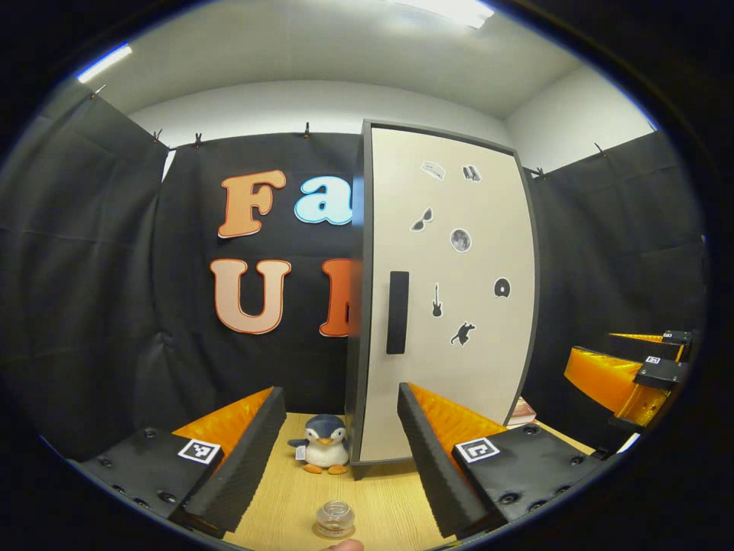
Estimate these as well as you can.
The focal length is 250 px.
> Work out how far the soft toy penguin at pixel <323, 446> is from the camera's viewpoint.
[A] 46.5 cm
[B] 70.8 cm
A
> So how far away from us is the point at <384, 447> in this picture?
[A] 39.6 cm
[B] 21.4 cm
A
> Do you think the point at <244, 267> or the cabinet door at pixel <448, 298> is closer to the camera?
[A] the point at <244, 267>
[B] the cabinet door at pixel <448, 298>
B
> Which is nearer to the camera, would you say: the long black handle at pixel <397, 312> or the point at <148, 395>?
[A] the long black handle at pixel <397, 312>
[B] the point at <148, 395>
A
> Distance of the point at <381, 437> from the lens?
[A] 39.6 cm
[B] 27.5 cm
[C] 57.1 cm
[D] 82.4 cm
A
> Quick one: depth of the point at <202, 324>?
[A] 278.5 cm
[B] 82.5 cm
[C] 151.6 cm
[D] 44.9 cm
B
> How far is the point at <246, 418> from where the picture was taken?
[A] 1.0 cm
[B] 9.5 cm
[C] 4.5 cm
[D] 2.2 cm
B
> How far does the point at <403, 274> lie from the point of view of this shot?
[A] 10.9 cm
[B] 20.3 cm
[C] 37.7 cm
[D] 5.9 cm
C
